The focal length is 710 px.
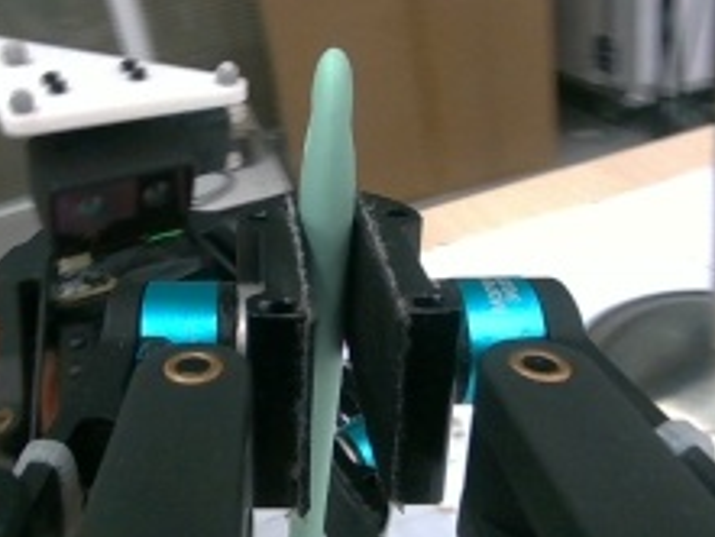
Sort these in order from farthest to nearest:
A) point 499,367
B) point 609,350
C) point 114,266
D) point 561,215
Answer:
point 561,215 > point 609,350 > point 114,266 > point 499,367

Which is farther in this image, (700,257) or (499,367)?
(700,257)

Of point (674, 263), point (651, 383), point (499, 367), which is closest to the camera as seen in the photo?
point (499, 367)

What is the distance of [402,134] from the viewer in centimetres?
189.0

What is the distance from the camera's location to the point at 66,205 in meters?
0.168

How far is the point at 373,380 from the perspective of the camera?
0.092m

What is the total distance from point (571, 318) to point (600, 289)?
416 mm

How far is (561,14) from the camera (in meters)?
2.280

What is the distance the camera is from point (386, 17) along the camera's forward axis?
5.677 feet

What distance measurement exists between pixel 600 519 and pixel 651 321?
0.409 metres

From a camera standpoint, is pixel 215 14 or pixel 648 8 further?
pixel 215 14

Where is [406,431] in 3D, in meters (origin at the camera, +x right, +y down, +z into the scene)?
(0.005, 0.019, 0.084)

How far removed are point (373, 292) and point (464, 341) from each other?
0.045 feet

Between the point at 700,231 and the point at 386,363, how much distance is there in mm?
495

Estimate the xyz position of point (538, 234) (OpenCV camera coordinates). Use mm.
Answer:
(133, -26, 554)

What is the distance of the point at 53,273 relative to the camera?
0.186m

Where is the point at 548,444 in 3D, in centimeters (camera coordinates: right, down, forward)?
(1.5, 1.4, 6.2)

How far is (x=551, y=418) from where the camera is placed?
0.065 m

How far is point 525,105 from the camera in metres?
1.987

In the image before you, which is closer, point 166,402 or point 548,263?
point 166,402

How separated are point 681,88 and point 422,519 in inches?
80.33

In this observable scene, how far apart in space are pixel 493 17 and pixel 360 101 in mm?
401

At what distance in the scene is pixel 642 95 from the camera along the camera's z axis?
82.53 inches
